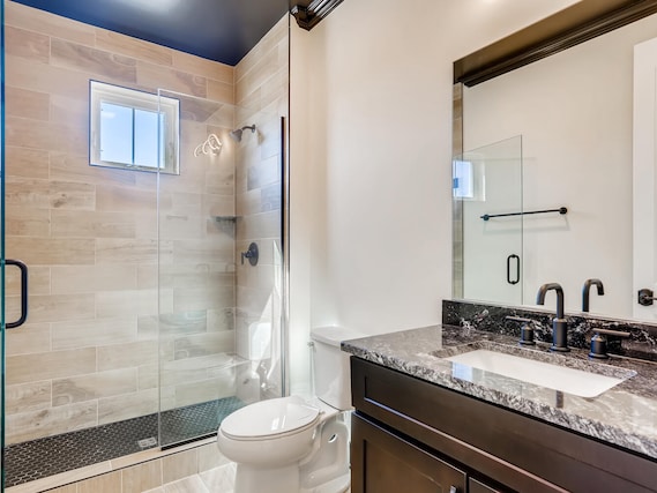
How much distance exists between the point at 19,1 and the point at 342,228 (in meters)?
2.32

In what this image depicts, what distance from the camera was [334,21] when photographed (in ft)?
7.50

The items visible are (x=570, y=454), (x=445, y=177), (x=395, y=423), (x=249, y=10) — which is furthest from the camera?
(x=249, y=10)

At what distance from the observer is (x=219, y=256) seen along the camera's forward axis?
8.50ft

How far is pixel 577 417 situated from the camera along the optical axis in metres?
0.69

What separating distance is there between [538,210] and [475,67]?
0.64 m

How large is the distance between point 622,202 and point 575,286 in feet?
0.95

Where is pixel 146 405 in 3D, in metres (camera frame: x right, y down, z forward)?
(-1.24, 1.08, 2.57)

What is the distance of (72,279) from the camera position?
7.76ft

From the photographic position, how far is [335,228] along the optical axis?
229 cm

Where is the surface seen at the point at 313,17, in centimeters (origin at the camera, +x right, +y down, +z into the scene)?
(-9, -143, 238)

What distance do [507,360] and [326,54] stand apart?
2.03 metres

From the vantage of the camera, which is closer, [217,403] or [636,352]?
[636,352]

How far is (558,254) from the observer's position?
1.29 metres

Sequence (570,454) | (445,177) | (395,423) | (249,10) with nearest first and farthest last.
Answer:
(570,454) → (395,423) → (445,177) → (249,10)

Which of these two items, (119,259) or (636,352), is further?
(119,259)

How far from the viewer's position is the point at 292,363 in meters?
2.42

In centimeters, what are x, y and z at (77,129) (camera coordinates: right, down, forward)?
(-159, -74, 239)

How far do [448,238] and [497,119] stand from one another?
19.9 inches

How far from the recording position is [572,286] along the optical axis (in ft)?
4.07

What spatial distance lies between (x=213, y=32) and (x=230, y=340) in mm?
2086

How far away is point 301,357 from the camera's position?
244 cm

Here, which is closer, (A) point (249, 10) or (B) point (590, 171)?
(B) point (590, 171)
